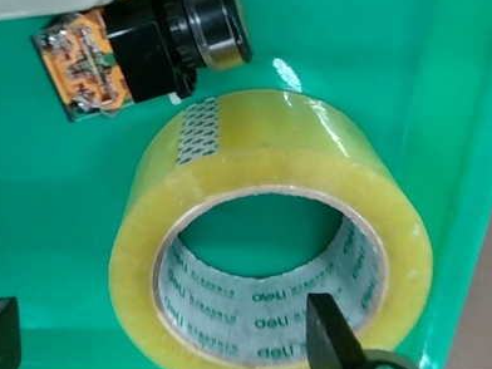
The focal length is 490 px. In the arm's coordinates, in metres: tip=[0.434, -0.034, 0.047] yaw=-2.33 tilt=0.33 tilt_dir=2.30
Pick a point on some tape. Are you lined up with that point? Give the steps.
Tape: pixel (226, 331)
Where the gripper would land: (166, 291)
Offset right in the image ≈ 0.021 m
Offset up in the image ≈ -0.034 m
Image right, in the arm's axes = (cos(yaw), sin(yaw)) = (cos(-2.33), sin(-2.33)) = (-0.688, -0.725)
Image up, in the arm's axes = (-sin(yaw), cos(yaw)) = (0.725, -0.688)
Move = offset right × image right + offset up × image up = 0.021 × (-0.688, -0.725) + (-0.034) × (0.725, -0.688) = (-0.039, 0.008) m
Goal = tip + move = (0.434, -0.034) + (-0.039, 0.008) = (0.395, -0.026) m
Length of the move = √((-0.039)² + 0.008²) = 0.040 m
Lined up (within 0.02 m)? 0.040 ≥ 0.02, so no
